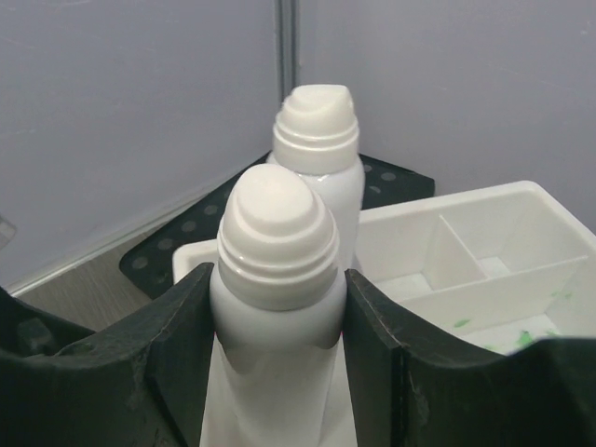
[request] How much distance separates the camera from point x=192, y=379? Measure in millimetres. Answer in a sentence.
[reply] The camera depth at point x=192, y=379 is 100 millimetres.
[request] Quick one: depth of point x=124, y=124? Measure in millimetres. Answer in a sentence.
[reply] The distance between the lens and point x=124, y=124 is 582 millimetres.
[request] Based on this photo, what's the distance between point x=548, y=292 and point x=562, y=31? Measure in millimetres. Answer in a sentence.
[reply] The Euclidean distance from point x=548, y=292 to point x=562, y=31 measures 307 millimetres.
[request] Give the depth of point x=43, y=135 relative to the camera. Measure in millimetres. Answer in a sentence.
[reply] The depth of point x=43, y=135 is 516 millimetres.
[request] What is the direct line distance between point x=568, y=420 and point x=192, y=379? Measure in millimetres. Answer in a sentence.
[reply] Between point x=568, y=420 and point x=192, y=379, the distance is 86 millimetres.
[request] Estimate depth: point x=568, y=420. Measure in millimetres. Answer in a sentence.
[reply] From the lens, point x=568, y=420 is about 34 millimetres away.
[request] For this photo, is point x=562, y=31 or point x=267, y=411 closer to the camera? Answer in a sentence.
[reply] Of point x=562, y=31 and point x=267, y=411, the one in front from the camera's view is point x=267, y=411.
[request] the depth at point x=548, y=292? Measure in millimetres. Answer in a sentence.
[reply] From the lens, point x=548, y=292 is about 237 millimetres away.
